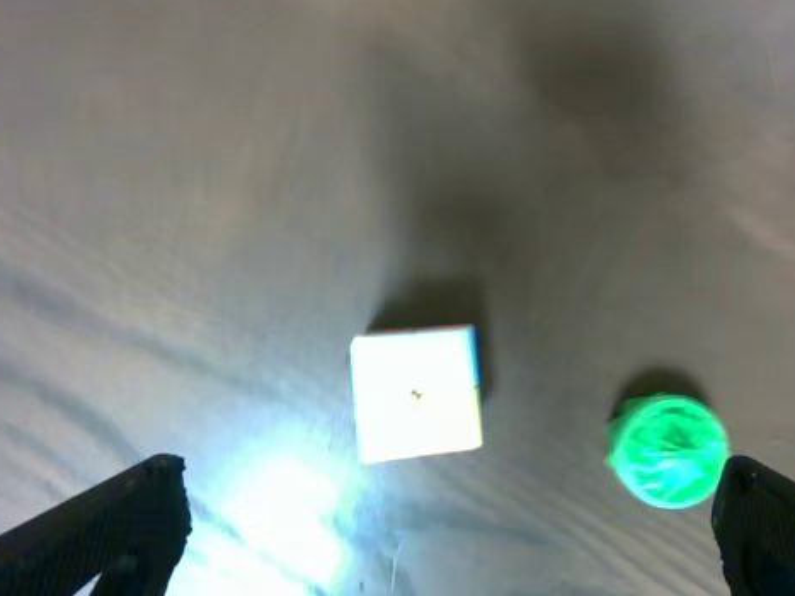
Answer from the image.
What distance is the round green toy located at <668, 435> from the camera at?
It's roughly 25.9 cm from the lens.
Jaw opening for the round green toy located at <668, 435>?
Roughly 5.5 cm.
